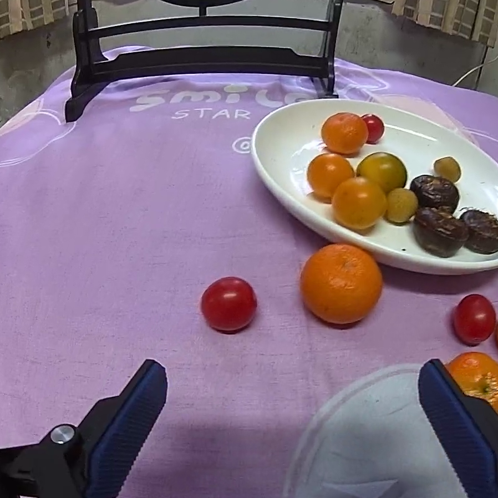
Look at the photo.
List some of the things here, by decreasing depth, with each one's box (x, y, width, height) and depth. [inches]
- red cherry tomato: [362, 114, 23, 30]; 12.7 in
- dark brown mushroom: [410, 175, 50, 39]; 9.8 in
- orange cherry tomato: [307, 153, 48, 47]; 9.4 in
- dark brown mushroom: [412, 207, 57, 50]; 8.6 in
- orange cherry tomato: [331, 177, 56, 54]; 8.6 in
- red cherry tomato: [453, 294, 43, 51]; 7.3 in
- red cherry tomato: [200, 277, 57, 55]; 6.8 in

